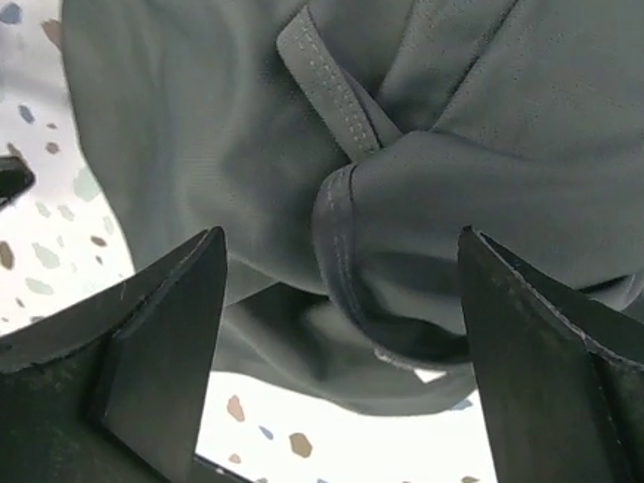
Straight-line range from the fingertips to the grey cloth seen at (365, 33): 59 mm.
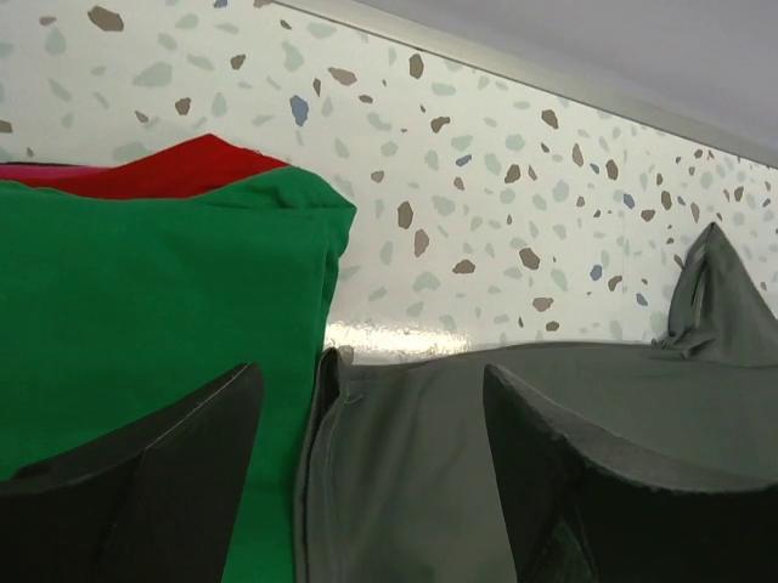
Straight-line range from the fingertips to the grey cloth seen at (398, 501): 185 mm.
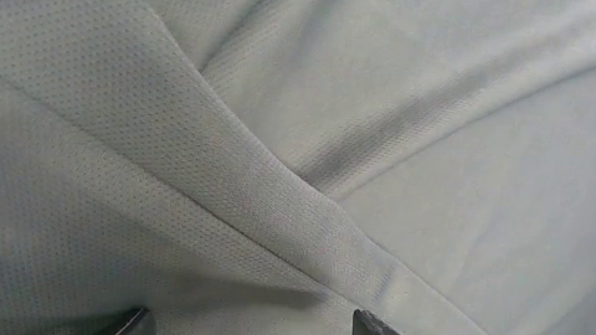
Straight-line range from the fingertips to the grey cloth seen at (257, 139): 55 mm.
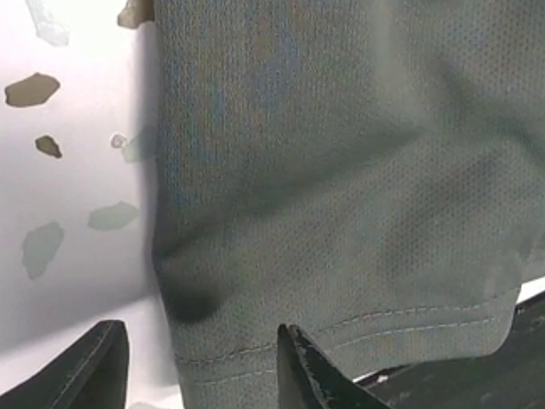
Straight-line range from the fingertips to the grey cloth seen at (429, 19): 94 mm.
